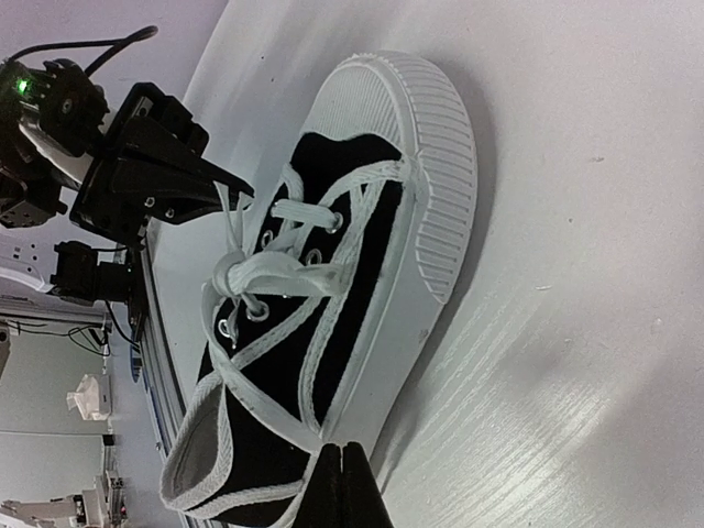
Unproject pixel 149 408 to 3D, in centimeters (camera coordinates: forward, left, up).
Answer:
(43.9, 26.2, -19.3)

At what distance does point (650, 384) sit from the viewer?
8.8 cm

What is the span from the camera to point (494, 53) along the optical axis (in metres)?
0.145

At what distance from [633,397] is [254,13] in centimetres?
50.0

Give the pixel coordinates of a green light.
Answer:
(21, 85)

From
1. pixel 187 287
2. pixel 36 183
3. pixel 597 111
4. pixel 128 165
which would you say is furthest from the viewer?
pixel 187 287

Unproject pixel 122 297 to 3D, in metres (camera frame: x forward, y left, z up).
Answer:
(0.533, 0.353, -0.052)

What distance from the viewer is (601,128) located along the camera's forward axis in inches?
4.28

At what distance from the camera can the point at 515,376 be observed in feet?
0.410

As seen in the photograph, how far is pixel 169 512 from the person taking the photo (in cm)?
39.1

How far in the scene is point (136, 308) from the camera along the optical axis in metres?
0.508

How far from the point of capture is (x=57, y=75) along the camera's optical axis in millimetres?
121

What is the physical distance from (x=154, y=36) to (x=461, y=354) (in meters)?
0.638

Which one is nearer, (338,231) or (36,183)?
(338,231)

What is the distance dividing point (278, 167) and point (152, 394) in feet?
1.172

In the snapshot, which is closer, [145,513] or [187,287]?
[187,287]

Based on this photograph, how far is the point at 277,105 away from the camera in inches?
11.47

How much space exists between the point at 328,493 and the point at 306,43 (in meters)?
0.307
